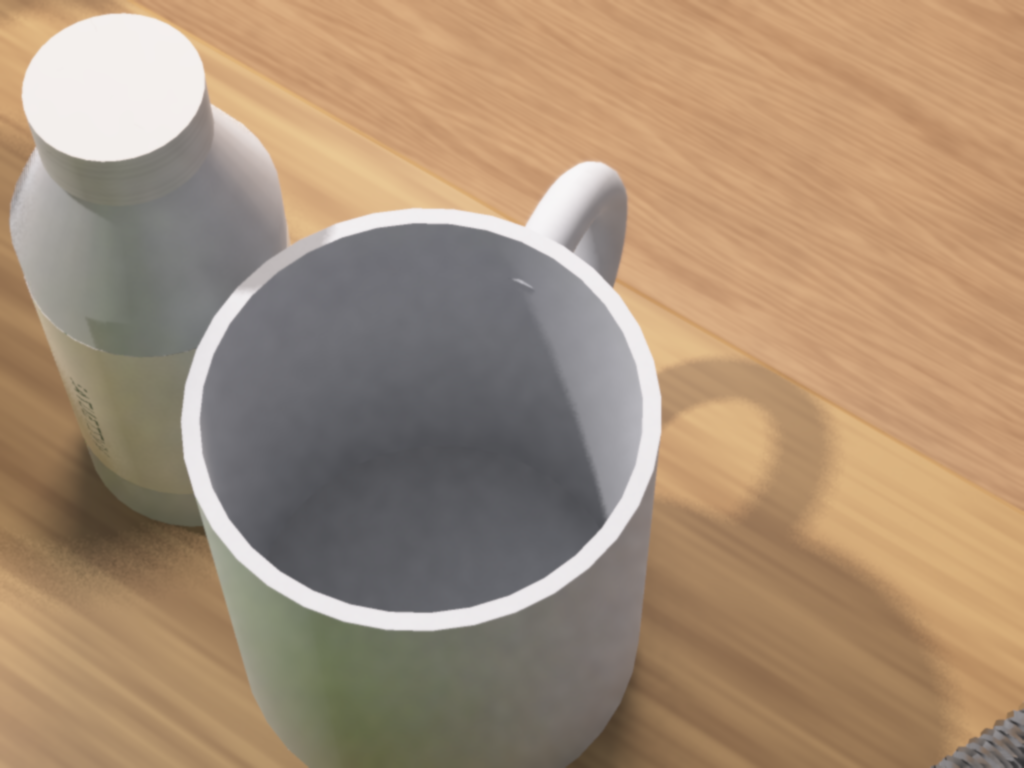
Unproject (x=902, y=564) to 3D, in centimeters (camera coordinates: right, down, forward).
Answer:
(7.9, 3.6, 46.0)

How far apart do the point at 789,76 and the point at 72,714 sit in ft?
3.064

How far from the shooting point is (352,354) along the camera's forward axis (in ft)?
1.411

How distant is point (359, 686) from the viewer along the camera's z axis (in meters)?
0.384

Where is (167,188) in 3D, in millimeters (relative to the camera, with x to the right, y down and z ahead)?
(-57, -32, 379)

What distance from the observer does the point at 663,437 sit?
475 millimetres

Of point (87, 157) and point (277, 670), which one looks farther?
point (277, 670)

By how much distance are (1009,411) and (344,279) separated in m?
0.852

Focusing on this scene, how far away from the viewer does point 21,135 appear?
0.514m

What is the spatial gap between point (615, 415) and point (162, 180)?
9.3cm

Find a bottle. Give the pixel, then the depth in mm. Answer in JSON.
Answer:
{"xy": [136, 238], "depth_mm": 385}

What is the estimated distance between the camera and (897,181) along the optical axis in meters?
1.278

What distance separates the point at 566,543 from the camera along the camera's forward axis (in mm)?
459

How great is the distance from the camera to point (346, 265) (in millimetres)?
403

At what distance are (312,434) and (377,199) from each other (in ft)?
0.256

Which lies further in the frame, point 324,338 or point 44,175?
point 324,338

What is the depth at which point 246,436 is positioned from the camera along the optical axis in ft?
1.371

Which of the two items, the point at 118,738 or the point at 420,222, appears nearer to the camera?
the point at 420,222
